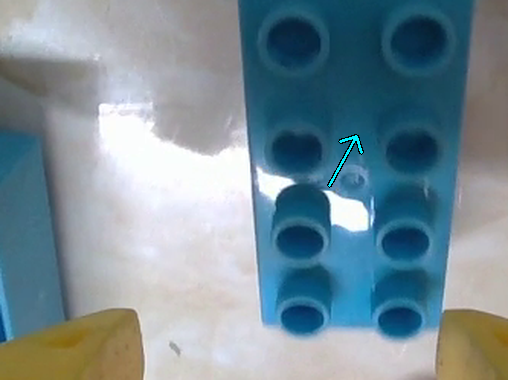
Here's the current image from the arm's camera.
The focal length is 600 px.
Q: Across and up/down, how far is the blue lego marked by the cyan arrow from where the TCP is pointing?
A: 0.4 inches to the right, 1.2 inches up
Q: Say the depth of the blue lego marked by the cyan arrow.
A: 3.5 inches
